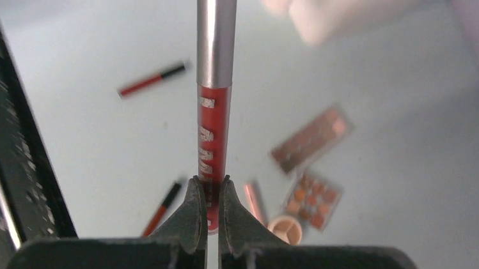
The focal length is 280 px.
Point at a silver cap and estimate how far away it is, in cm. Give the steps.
Location: (215, 48)
Endpoints: (197, 43), (233, 44)
Apparent size = sqrt((233 - 197)^2 + (44 - 43)^2) = 36 px
Real size ≈ 1.2 cm
Distance from the camera = focal length * real size / apparent size = 280 * 1.2 / 36 = 9.3 cm
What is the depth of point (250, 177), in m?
0.410
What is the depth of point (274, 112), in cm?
42.5
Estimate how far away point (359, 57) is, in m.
0.449
